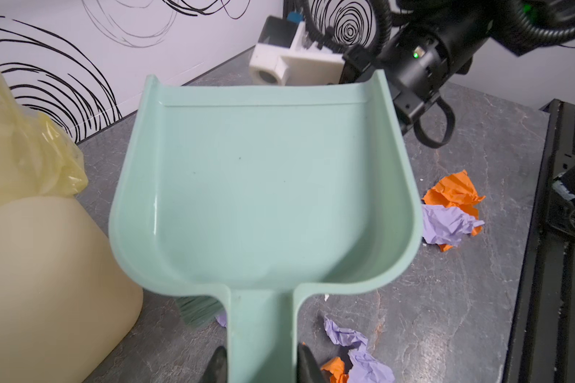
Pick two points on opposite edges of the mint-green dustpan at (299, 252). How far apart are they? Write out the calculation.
True size ≈ 12.0 cm
Edges: (115, 257), (417, 249)
Apparent size = √((417 − 115)² + (257 − 249)²) = 302 px
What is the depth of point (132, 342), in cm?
27.9
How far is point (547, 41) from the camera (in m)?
0.17
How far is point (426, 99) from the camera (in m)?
0.20
